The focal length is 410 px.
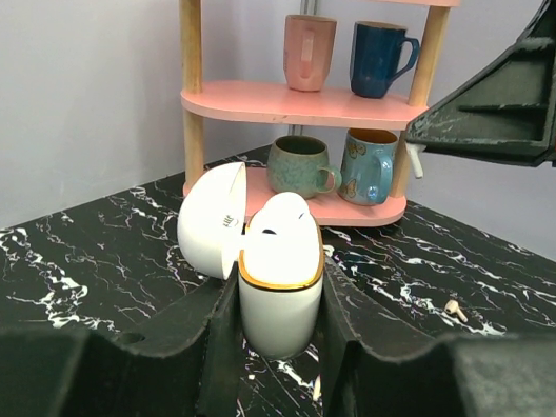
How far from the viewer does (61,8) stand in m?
0.56

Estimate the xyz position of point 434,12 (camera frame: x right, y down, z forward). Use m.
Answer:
(0.227, -0.285, 0.589)

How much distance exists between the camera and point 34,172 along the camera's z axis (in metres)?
0.62

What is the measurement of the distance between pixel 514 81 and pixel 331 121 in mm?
357

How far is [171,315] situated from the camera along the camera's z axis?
89 mm

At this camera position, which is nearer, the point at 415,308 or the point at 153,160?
the point at 415,308

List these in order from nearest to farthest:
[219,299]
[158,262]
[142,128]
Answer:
1. [219,299]
2. [158,262]
3. [142,128]

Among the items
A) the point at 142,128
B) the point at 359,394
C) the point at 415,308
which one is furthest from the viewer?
the point at 142,128

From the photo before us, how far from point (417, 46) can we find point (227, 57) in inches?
13.97

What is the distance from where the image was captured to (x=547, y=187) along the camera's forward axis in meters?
0.69

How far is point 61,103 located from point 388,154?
19.63 inches

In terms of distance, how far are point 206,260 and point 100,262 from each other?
0.51 metres

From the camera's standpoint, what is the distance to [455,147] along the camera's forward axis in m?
0.26

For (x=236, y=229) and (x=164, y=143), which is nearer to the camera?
(x=236, y=229)

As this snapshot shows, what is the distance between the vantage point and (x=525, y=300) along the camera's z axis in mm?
566

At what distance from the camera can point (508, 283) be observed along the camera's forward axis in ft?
1.96

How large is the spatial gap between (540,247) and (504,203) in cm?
9.8

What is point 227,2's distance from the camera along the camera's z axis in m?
0.75

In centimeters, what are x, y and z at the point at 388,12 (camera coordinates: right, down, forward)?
(20.8, -37.1, 77.0)

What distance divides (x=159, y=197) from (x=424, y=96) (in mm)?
482

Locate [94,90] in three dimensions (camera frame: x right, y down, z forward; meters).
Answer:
(-0.284, -0.183, 0.636)

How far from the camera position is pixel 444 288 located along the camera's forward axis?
0.57 metres

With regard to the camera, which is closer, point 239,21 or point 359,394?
point 359,394
